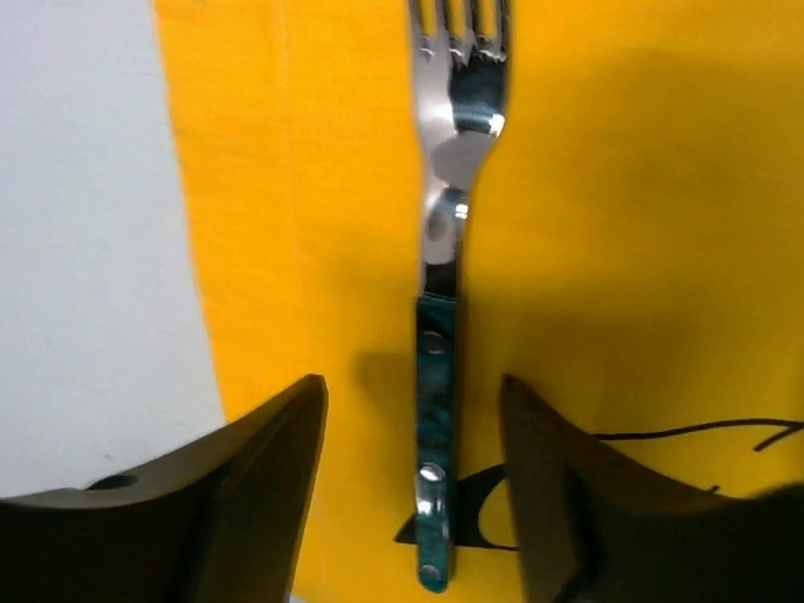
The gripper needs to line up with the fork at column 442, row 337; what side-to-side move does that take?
8mm to the right
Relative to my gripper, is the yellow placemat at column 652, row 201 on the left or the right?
Right
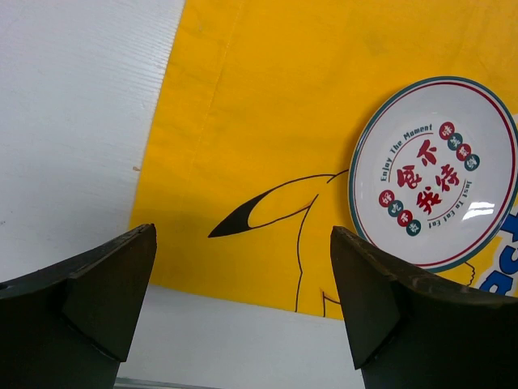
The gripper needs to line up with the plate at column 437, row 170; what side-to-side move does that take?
200mm to the right
